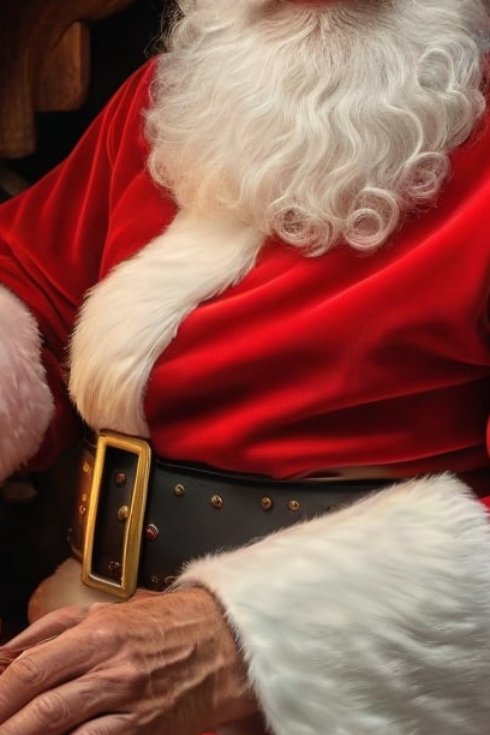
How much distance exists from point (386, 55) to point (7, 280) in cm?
67

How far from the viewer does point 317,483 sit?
1.85 metres

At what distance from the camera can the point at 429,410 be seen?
184 centimetres

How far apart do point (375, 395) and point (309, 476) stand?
13 cm

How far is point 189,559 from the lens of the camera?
194 cm

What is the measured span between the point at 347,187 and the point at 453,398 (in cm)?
29

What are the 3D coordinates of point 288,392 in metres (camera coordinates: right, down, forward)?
(0.05, 0.03, 1.86)

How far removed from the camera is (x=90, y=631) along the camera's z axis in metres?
1.39

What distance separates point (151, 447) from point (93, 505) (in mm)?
119

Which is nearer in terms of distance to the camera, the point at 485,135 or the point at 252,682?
the point at 252,682

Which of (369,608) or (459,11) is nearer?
(369,608)

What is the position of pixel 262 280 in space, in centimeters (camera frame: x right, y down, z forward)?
(2, -11, 194)

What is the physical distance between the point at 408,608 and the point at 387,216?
545 millimetres

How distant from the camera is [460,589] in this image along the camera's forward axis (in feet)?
5.06

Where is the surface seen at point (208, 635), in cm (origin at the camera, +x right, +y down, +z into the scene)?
(-3, 25, 145)

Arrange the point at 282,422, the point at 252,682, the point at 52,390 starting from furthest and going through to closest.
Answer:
the point at 52,390
the point at 282,422
the point at 252,682

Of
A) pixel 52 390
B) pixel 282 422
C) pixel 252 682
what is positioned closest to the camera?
pixel 252 682

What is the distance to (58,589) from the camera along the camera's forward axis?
7.02 ft

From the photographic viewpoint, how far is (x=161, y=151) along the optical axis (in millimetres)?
2151

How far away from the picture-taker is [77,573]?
2132mm

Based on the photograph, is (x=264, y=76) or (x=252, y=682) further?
(x=264, y=76)

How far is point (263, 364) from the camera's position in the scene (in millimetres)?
1873

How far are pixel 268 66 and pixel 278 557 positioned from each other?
75 cm
